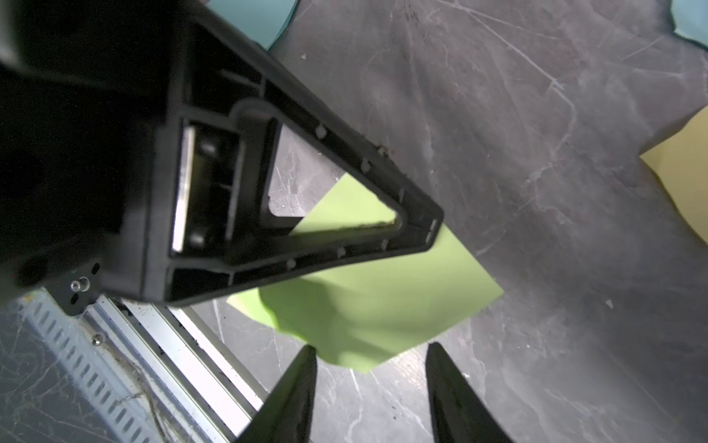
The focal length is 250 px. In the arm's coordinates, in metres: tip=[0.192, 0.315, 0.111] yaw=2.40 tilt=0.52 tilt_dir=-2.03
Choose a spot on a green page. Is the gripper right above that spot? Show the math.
Green page: pixel (365, 311)
Where the gripper would land: (367, 349)
Gap right in the image ~ 0.001 m
Gap up in the image ~ 0.017 m
Image right, in the arm's axes = (cos(yaw), sin(yaw)) = (cos(2.40), sin(2.40)) = (-0.737, 0.675)
Image up, in the arm's axes = (-sin(yaw), cos(yaw)) = (-0.675, -0.737)
Move = gap right * image right + gap up * image up = 0.001 * (-0.737, 0.675) + 0.017 * (-0.675, -0.737) = (-0.012, -0.012) m
Target = tip + move = (0.192, 0.315) + (-0.012, -0.012) = (0.180, 0.303) m
Distance to move = sqrt((-0.012)**2 + (-0.012)**2) = 0.017 m
Lined up (within 0.02 m)? 0.017 < 0.02, so yes
